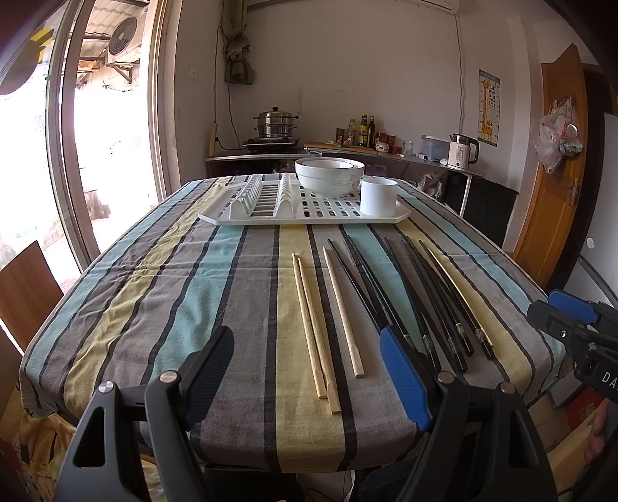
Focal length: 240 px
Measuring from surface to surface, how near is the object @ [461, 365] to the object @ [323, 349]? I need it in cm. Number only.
10.7
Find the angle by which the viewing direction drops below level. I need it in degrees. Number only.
30
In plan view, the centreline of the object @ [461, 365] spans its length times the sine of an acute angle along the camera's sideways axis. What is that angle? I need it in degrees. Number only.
4
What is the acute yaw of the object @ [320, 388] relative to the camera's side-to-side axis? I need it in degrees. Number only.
81
